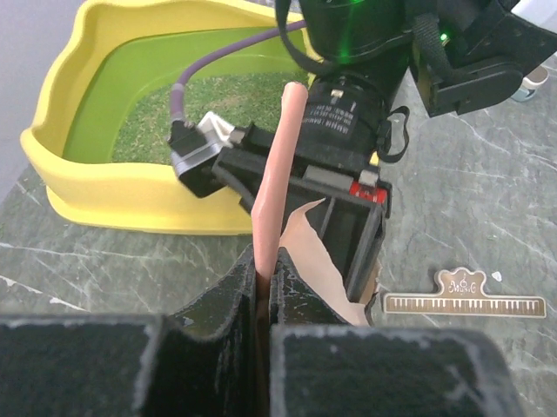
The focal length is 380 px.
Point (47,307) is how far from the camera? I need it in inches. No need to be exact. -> Around 18 inches.
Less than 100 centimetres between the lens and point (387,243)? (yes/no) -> Yes.
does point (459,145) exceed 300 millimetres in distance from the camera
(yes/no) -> Yes.
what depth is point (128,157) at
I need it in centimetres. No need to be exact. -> Around 50 centimetres.
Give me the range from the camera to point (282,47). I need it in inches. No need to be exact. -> Around 19 inches.
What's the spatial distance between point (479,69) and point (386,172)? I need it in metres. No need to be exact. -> Around 0.23 metres.
